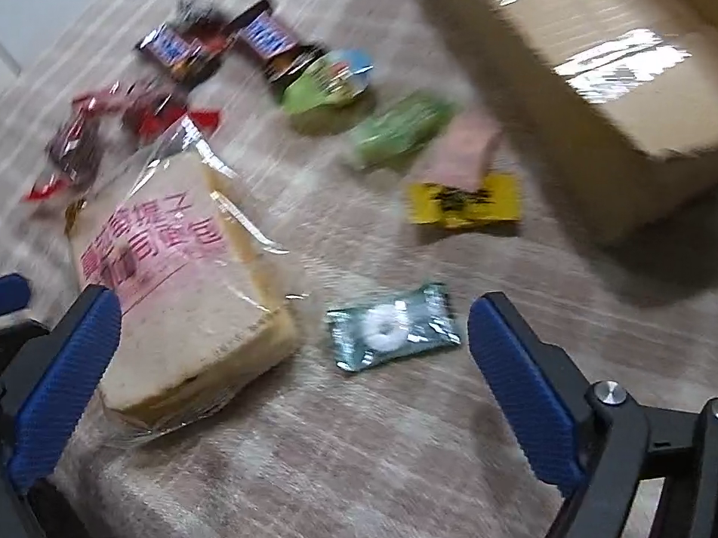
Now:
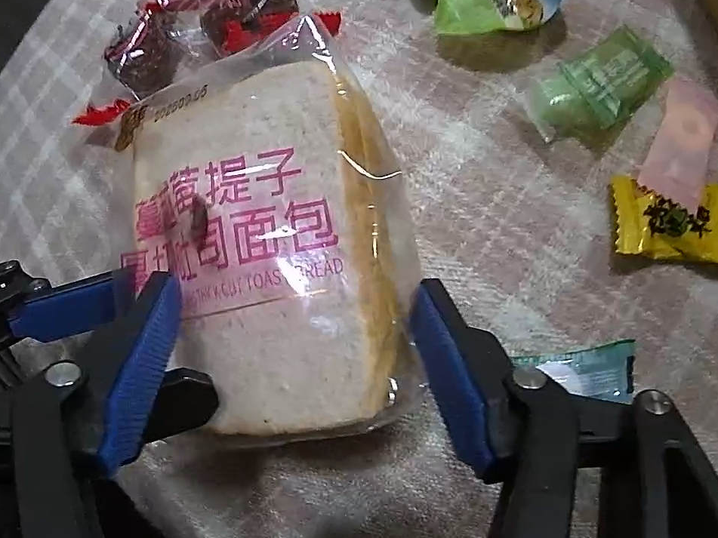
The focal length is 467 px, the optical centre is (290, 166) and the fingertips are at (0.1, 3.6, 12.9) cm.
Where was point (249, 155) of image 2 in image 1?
[159, 199]
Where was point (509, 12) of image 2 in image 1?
[330, 92]
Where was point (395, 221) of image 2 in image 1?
[261, 232]
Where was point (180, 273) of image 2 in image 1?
[115, 281]
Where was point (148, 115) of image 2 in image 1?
[85, 202]
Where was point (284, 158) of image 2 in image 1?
[181, 198]
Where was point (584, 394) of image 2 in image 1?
[410, 326]
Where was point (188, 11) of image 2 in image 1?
[110, 114]
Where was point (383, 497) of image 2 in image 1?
[280, 432]
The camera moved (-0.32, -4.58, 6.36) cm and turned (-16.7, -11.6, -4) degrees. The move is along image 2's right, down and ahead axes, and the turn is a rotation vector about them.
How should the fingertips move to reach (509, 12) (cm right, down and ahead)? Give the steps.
In image 1: (330, 92)
Lens distortion: too large to triangulate
Depth ≈ 13.2 cm
Right of the camera ≈ 7.0 cm
Down from the camera ≈ -5.0 cm
From the fingertips = (right, down, depth) − fingertips = (7.0, -5.0, 13.2) − (0.1, 3.6, 12.9) = (6.9, -8.6, 0.3) cm
Between the fingers? no
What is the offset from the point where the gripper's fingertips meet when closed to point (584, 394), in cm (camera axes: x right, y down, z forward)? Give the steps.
In image 1: (410, 326)
Lens distortion: too large to triangulate
Depth ≈ 9.5 cm
Right of the camera ≈ 7.8 cm
Down from the camera ≈ 6.0 cm
From the fingertips = (right, down, depth) − fingertips = (7.8, 6.0, 9.5) − (0.1, 3.6, 12.9) = (7.7, 2.4, -3.4) cm
Between the fingers? no
